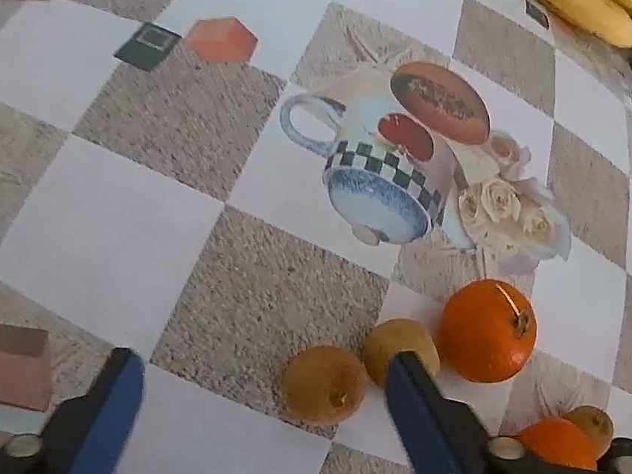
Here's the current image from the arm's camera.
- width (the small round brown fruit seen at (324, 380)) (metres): 0.026
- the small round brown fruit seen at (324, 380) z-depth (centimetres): 12.7
